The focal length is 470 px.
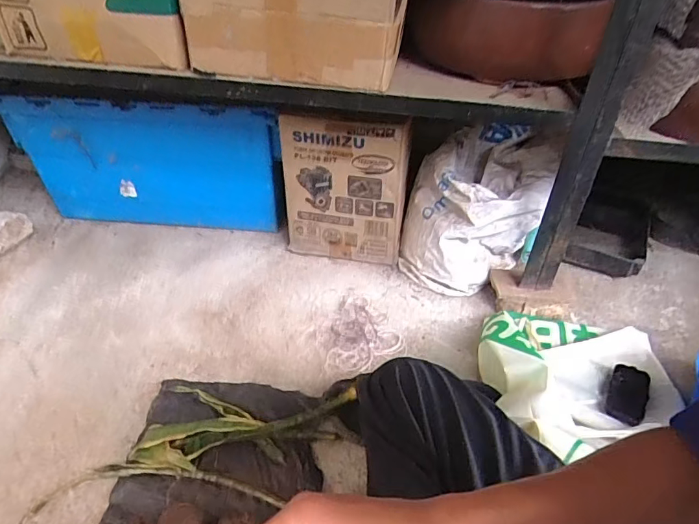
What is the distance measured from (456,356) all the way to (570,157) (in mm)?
370

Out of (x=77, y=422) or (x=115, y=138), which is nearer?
(x=77, y=422)

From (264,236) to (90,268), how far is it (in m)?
0.375

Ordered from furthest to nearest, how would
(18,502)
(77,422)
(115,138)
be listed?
(115,138) > (77,422) > (18,502)

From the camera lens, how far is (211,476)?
64.4cm

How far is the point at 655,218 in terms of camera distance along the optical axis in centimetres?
108.0

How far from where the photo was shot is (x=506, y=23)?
0.702 metres

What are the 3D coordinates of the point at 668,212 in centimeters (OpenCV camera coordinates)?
(72.6, -11.3, 107.5)

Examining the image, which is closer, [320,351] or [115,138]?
[320,351]

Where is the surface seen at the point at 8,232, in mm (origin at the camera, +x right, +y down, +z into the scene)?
(-754, -65, 1041)

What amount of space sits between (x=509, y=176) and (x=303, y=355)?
0.511 meters

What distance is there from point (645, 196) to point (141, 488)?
1.153m

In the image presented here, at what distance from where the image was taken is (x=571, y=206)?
765 mm

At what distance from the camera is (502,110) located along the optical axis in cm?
68.1

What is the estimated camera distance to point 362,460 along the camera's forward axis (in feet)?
2.193

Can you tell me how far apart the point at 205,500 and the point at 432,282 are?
550 mm

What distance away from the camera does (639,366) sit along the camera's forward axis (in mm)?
787

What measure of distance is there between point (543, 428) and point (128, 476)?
1.866 ft

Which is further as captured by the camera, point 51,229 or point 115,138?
point 51,229

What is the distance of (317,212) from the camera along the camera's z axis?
37.98 inches

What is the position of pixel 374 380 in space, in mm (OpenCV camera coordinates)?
(32, 153, 612)

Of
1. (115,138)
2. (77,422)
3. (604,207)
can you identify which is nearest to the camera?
(77,422)

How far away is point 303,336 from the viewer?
0.859m
